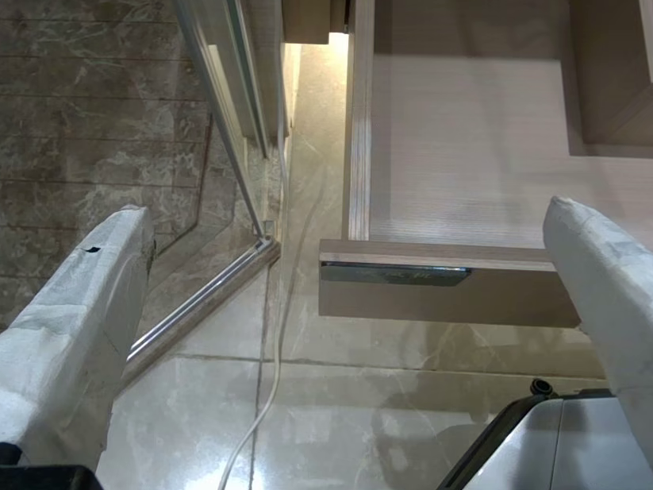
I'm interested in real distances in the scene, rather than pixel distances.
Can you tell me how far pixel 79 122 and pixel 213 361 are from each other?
41.8 cm

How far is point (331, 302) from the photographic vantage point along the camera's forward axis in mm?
395

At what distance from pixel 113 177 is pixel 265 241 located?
0.247m

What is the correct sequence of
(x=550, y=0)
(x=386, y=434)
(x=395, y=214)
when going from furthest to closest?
1. (x=386, y=434)
2. (x=550, y=0)
3. (x=395, y=214)

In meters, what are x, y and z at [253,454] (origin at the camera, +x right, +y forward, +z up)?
(-0.094, 0.657, -0.267)

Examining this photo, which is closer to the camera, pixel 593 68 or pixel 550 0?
pixel 593 68

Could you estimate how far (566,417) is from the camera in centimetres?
48.3

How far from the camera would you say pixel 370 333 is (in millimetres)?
705

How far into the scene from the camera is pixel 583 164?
536mm

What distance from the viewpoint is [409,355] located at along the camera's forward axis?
0.700m

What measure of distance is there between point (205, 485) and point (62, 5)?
0.781 metres

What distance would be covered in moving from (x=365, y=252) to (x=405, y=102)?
286mm

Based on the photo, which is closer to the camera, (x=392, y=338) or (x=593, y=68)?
(x=593, y=68)

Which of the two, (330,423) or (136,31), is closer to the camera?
(330,423)

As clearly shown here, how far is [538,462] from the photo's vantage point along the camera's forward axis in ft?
1.542

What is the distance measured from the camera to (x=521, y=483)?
0.459m

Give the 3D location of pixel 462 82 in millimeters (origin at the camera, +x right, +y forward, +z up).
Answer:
(145, 556, 173)

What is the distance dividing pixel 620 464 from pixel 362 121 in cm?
38.2

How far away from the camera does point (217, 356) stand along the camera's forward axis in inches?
26.98

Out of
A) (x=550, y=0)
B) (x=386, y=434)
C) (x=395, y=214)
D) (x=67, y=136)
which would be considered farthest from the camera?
(x=67, y=136)

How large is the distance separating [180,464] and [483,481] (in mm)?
381

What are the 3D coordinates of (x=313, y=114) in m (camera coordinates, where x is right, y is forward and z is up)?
(-0.020, 0.798, 0.201)

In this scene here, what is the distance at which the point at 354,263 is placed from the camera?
31.4 cm
